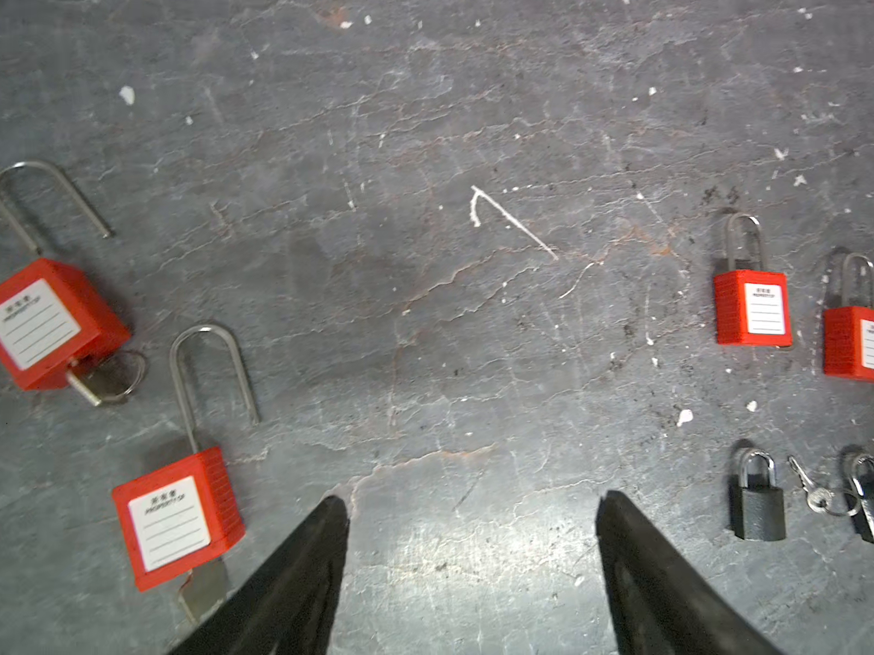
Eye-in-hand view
How far does the TCP still need to travel forward to reach the level of the red plastic padlock seen at (176, 519), in centimetres?

5.1 centimeters in the pointing direction.

To grab the red plastic padlock seen at (176, 519), do I steer left or right?

Left!

